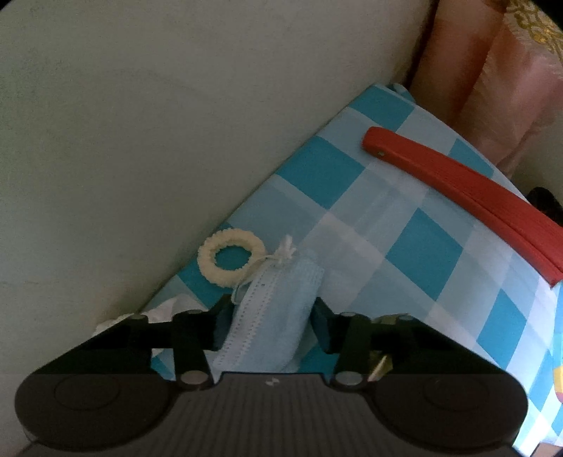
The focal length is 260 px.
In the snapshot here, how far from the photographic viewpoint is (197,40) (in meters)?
0.076

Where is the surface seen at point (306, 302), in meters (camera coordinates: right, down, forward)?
(0.018, 0.034, 0.141)

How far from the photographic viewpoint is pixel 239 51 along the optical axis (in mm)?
96

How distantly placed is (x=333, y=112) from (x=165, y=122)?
17.6 cm

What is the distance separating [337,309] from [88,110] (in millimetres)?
176

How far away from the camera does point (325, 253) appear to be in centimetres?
18.4

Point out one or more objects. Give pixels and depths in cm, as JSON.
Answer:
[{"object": "folded light blue face mask", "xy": [274, 316], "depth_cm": 13.5}, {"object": "cream hair scrunchie", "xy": [231, 257], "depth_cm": 18.6}, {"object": "red folded fan", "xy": [465, 197], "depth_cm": 18.2}]

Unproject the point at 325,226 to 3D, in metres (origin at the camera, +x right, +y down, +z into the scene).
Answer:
(0.039, -0.011, 0.190)

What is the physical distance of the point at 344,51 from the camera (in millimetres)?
157

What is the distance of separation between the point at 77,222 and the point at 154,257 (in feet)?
0.223

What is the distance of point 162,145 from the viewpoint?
10.3 centimetres

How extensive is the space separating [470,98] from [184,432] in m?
0.423

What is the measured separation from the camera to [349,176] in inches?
8.01

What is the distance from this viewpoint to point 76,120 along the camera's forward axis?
6.2 cm

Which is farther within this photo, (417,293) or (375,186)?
(375,186)

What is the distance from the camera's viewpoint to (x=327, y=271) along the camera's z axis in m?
0.179

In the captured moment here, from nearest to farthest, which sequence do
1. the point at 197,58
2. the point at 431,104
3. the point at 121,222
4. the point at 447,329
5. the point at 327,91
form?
the point at 197,58 < the point at 121,222 < the point at 447,329 < the point at 327,91 < the point at 431,104

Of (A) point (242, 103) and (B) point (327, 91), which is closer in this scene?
(A) point (242, 103)
